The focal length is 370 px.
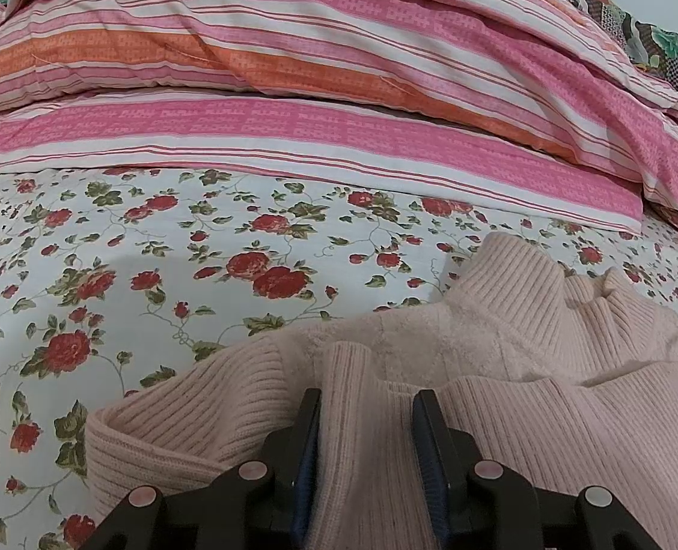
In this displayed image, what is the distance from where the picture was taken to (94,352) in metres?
0.119

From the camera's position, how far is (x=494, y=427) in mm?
108

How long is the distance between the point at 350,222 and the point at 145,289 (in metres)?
0.120

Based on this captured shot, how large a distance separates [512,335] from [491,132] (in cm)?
23.8

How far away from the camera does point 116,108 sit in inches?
10.52

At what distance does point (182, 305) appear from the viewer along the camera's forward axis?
147mm

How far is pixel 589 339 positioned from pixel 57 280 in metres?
0.271

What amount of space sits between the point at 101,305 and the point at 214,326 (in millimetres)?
55

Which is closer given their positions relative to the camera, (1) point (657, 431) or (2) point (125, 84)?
(1) point (657, 431)

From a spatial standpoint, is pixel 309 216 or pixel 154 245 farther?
pixel 309 216

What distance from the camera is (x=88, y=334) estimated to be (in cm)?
12.5

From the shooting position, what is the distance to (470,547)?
5.8 centimetres

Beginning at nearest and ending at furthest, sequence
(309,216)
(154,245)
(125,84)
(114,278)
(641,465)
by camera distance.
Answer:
(641,465) → (114,278) → (154,245) → (309,216) → (125,84)

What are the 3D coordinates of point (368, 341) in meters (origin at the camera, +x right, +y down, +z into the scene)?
(0.011, 0.025, 0.139)

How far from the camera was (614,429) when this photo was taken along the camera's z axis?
109 mm

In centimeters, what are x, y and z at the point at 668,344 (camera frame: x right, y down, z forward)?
(20.7, 3.9, 16.1)

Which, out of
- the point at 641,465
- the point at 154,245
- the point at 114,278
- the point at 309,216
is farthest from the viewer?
the point at 309,216

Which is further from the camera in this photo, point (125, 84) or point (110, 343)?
point (125, 84)

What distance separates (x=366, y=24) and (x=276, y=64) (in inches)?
3.08

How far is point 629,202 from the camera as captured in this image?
0.311 meters

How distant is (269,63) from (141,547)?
0.310 meters

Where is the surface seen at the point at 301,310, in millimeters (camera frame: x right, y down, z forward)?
(-16, 15, 158)

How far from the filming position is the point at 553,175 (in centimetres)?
30.0
